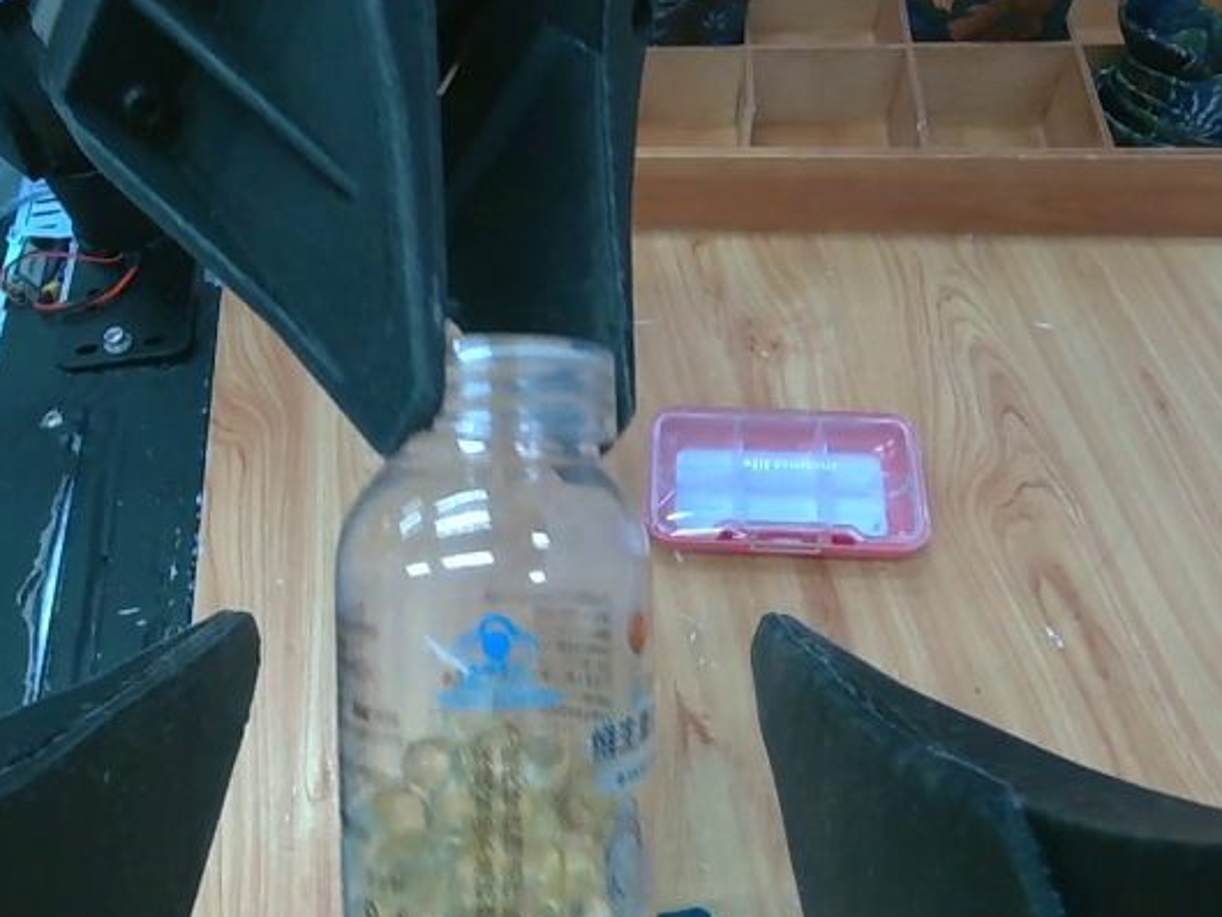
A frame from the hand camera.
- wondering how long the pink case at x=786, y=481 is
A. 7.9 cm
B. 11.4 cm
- B
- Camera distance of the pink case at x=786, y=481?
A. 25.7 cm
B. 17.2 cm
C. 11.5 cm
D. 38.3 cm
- D
